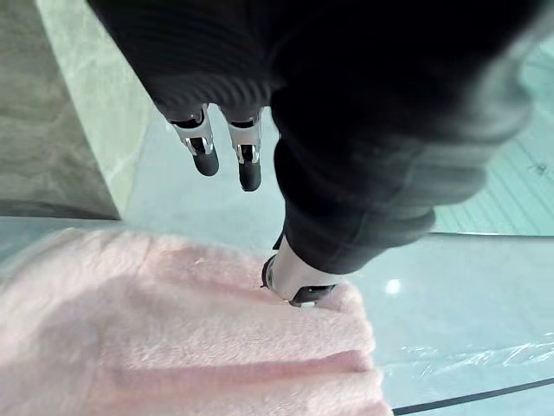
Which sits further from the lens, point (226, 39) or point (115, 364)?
point (115, 364)
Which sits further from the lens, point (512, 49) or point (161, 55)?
point (161, 55)
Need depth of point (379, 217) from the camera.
58 mm
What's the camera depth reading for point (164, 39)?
65 mm
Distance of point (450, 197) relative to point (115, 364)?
224 mm
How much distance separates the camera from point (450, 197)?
59 mm
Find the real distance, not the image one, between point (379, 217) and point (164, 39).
68 mm
